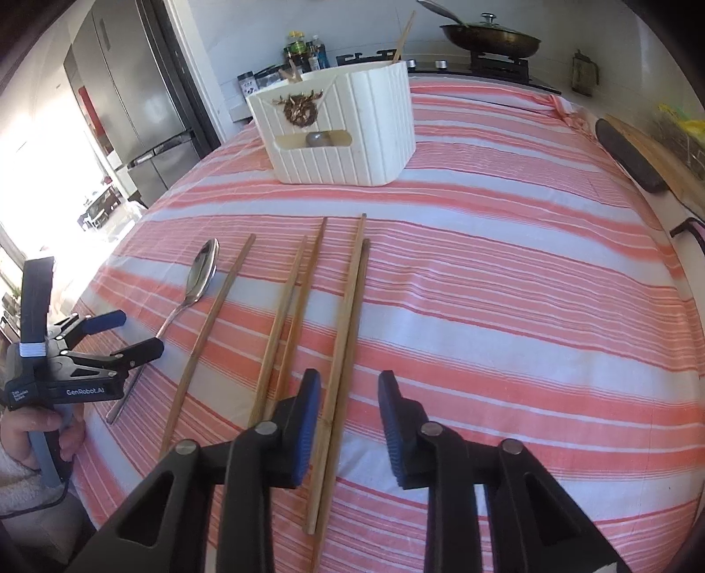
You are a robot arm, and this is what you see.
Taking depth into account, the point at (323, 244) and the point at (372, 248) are 0.043 metres apart.
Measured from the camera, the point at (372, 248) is 0.205 metres away.
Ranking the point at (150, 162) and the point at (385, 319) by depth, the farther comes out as the point at (150, 162).
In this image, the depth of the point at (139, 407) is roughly 0.160 metres.
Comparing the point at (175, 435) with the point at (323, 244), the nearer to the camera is the point at (175, 435).
